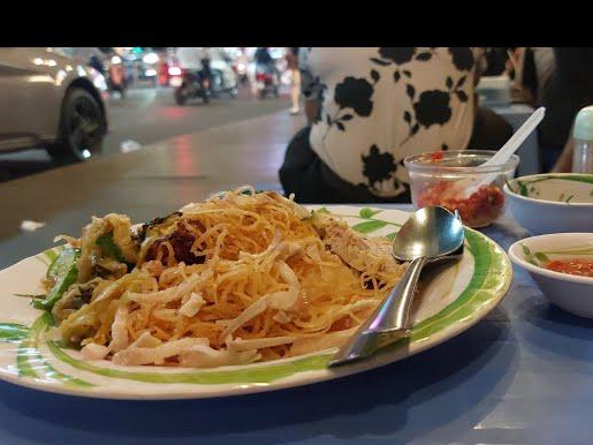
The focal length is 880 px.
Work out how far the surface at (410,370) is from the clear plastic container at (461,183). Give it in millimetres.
Around 238 mm, point to point.

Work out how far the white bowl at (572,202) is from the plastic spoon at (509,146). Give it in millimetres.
Around 64 mm, point to point.

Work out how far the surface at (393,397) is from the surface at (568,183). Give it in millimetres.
Around 293 mm, point to point.

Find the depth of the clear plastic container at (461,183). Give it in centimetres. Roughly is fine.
That's 65 cm.

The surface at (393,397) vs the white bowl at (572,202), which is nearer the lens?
Going with the surface at (393,397).

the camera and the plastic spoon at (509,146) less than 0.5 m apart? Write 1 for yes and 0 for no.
0

